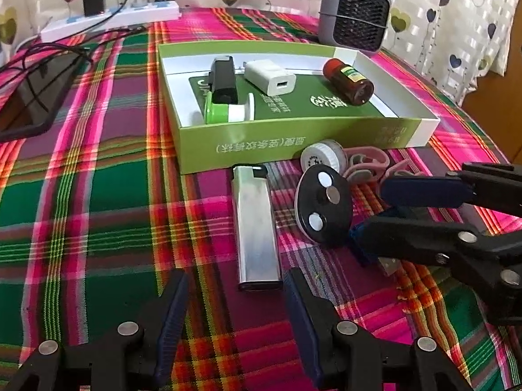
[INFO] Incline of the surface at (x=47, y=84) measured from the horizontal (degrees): 1 degree
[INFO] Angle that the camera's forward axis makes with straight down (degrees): 41 degrees
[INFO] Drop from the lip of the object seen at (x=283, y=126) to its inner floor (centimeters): 3.3 centimeters
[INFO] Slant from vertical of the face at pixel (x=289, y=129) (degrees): 2 degrees
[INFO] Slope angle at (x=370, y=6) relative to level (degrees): 84 degrees
